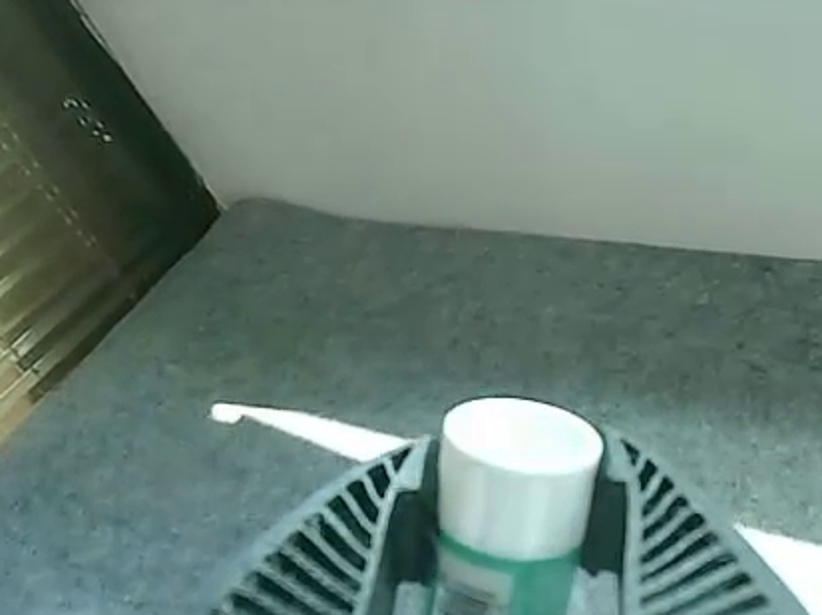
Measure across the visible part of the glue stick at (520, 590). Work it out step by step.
Physical size ≈ 1.8 cm
Opposite edges: (435, 579), (567, 596)
Size in the image = sqrt((567 - 435)^2 + (596 - 579)^2) = 133 px
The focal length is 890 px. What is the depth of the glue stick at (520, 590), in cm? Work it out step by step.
Distance from the camera = focal length * physical size / size in the image = 890 * 1.8 / 133 = 12.0 cm
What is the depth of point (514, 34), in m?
0.478
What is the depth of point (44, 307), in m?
0.705
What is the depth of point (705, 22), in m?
0.417
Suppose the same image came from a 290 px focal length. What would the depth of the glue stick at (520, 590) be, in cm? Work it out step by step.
Distance from the camera = focal length * physical size / size in the image = 290 * 1.8 / 133 = 3.9 cm
